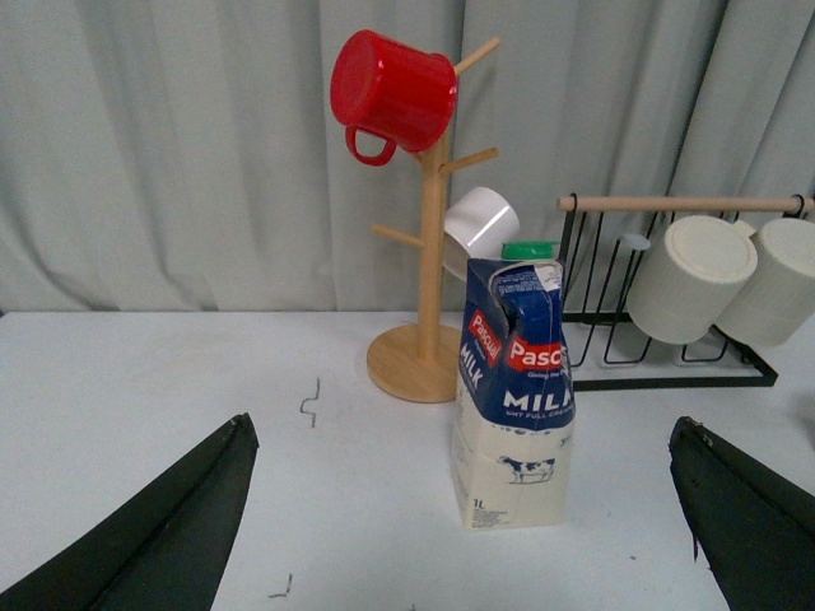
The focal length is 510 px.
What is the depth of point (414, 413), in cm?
47.3
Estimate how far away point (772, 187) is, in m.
0.53
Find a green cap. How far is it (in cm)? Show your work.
Pixel: (516, 251)
Opposite edges: (502, 252), (555, 249)
Size in pixels = √((555 - 502)² + (252 - 249)²) = 53 px
Actual size ≈ 3.2 cm
Distance from the camera = focal length × actual size / size in pixels = 510 × 3.2 / 53 = 30.8 cm
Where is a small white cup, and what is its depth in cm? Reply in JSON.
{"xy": [481, 222], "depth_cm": 46.3}
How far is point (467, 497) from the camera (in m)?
0.35
